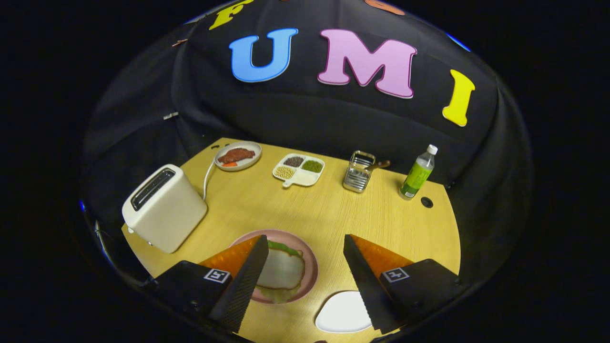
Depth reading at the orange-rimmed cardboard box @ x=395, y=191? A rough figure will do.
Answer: I'd need a view that shows the orange-rimmed cardboard box, and this one doesn't.
What's the z-distance of the point at x=209, y=245 from the camera? A rough figure will do.
Answer: approx. 30 centimeters
For the log: distance between the point at x=359, y=120 and the point at x=391, y=168? A rough figure will do.
Answer: approx. 30 centimeters
Report the depth value at the wooden table @ x=296, y=210. A rough figure will do.
Answer: approx. 42 centimeters
